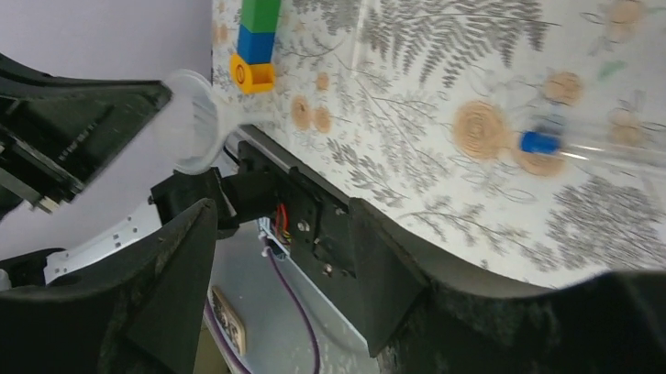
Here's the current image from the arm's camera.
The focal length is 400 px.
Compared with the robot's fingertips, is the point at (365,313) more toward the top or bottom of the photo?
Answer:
bottom
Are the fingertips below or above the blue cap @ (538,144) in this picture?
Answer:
below
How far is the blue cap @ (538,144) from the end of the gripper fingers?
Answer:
roughly 16.5 cm
